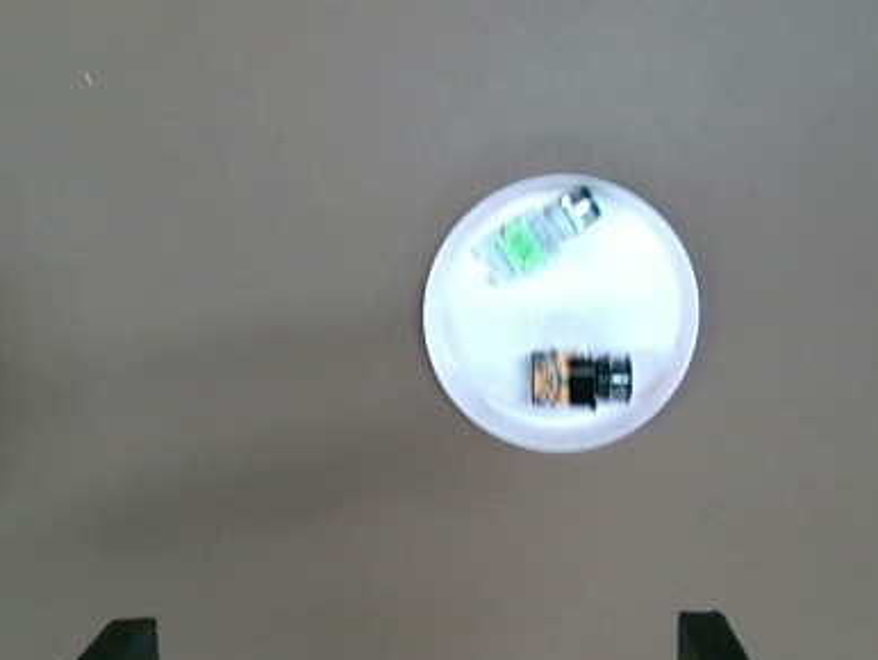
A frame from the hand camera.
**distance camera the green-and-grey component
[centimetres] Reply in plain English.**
Measured from the camera, the green-and-grey component is 56.9 cm away.

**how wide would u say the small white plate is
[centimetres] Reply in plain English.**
The small white plate is approximately 18.4 cm in width.

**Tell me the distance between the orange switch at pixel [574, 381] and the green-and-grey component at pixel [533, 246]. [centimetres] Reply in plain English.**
As the crow flies, the orange switch to the green-and-grey component is 9.9 cm.

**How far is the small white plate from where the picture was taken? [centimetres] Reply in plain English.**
Seen from the camera, the small white plate lies at a depth of 60.3 cm.

